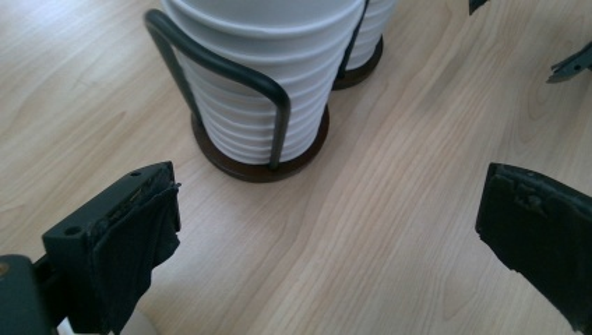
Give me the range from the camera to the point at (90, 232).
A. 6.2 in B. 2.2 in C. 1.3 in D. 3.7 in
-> B
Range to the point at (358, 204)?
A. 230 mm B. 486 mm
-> A
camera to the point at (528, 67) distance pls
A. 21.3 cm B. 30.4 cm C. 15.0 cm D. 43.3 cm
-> B
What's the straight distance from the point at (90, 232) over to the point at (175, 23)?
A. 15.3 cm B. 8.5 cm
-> B
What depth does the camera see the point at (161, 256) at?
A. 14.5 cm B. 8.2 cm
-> B
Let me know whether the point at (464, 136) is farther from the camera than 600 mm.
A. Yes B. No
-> B
